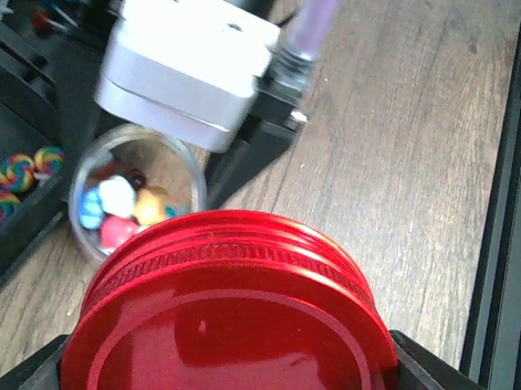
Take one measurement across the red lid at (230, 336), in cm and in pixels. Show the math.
True span ~ 5.4 cm
Edge pixels: (71, 336), (389, 336)
Span in the image = 389 - 71 = 318 px
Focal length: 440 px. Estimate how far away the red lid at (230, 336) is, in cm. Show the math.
Depth = focal length * true span / span in the image = 440 * 5.4 / 318 = 7.5 cm
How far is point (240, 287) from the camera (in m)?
0.07
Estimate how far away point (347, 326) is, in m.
0.07
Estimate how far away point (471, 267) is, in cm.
35.3
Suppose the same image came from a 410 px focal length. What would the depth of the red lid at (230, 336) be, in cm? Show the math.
Depth = focal length * true span / span in the image = 410 * 5.4 / 318 = 7.0 cm
